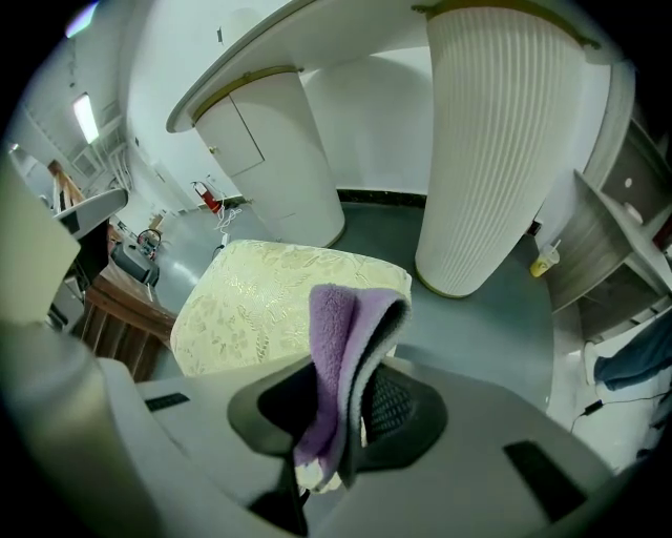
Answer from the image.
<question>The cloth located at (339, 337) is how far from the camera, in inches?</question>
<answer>3.3</answer>
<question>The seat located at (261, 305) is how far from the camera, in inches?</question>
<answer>6.5</answer>
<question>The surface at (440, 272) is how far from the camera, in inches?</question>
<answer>17.5</answer>
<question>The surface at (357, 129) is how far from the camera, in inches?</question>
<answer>22.7</answer>
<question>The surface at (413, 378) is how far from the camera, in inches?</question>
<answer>2.5</answer>
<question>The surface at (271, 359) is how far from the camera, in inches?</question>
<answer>5.1</answer>
